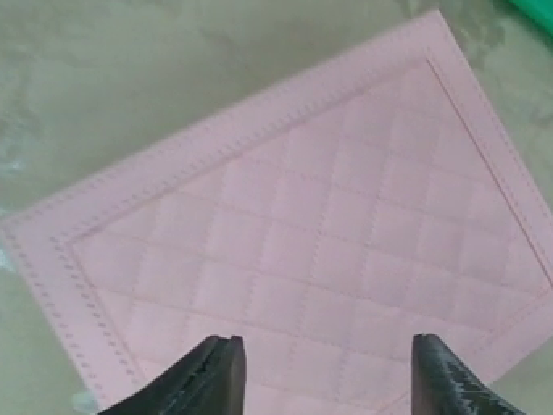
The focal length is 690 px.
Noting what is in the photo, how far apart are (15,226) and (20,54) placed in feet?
0.505

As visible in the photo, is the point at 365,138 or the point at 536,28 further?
the point at 536,28

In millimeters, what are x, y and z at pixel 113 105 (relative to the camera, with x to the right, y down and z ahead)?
(-90, -57, 408)

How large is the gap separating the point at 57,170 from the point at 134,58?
0.078 meters

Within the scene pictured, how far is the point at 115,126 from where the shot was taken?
0.406m

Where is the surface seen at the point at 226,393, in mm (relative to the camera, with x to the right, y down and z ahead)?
(-8, 32, 121)

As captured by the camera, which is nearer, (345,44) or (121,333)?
(121,333)

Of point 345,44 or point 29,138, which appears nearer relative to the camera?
point 29,138

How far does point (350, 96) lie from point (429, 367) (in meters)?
0.222

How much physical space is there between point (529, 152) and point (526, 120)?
2.3 cm

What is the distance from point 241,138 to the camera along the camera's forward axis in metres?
0.310

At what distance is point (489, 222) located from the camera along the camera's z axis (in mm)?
329

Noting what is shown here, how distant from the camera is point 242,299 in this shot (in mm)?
299

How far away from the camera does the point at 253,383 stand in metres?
0.294

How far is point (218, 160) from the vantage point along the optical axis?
0.307 metres

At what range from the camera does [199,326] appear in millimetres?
293

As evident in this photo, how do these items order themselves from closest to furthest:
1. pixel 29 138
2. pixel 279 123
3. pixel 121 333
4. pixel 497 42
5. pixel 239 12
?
1. pixel 121 333
2. pixel 279 123
3. pixel 29 138
4. pixel 239 12
5. pixel 497 42

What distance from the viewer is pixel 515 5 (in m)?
0.478

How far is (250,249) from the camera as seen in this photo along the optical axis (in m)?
0.303

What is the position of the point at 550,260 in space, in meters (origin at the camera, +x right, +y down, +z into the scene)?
(0.137, 0.026, 0.332)

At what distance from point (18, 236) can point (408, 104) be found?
0.181 metres

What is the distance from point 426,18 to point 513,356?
17.0 centimetres

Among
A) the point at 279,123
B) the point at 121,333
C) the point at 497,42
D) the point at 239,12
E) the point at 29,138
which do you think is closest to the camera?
the point at 121,333
